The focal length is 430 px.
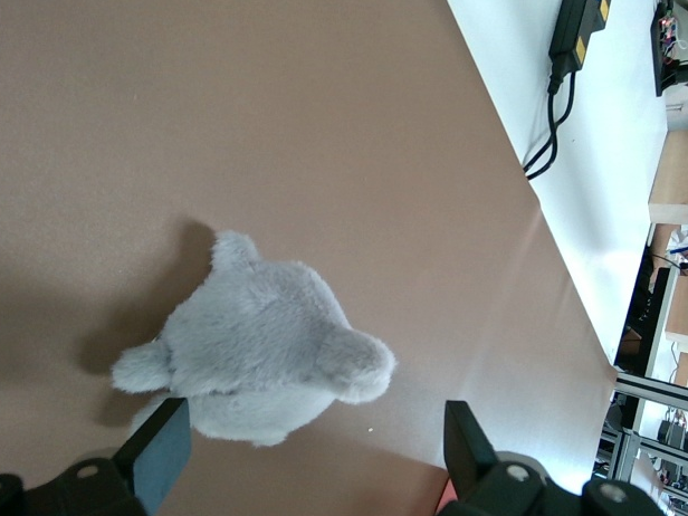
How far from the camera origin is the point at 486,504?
0.310 ft

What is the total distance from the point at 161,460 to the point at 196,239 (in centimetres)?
12.1

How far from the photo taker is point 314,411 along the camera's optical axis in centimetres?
20.8

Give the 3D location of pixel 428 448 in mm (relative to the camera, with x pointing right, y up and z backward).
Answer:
(84, -190, -429)

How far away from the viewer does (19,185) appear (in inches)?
6.63

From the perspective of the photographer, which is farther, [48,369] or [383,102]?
[383,102]

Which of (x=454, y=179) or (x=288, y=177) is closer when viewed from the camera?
(x=288, y=177)

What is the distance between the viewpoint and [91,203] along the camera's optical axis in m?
0.187

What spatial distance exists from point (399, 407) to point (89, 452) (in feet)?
0.824

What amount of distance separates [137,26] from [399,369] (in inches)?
11.98

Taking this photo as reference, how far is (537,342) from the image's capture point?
0.621 m

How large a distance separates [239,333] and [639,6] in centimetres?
98.6

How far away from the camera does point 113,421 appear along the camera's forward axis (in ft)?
0.672

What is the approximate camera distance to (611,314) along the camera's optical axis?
37.33 inches

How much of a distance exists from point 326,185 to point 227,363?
14.1 centimetres

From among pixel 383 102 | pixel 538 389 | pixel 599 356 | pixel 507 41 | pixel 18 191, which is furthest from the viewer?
pixel 599 356

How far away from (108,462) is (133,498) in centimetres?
2.6

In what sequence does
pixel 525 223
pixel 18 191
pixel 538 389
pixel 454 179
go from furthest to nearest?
pixel 538 389 → pixel 525 223 → pixel 454 179 → pixel 18 191

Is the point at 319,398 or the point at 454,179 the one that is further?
the point at 454,179

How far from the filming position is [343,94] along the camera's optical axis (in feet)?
0.946

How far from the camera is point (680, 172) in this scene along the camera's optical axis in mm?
1072

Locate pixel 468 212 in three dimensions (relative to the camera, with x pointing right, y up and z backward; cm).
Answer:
(12.3, 4.5, -42.9)

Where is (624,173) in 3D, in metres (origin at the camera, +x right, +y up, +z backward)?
(0.574, 0.172, -0.878)
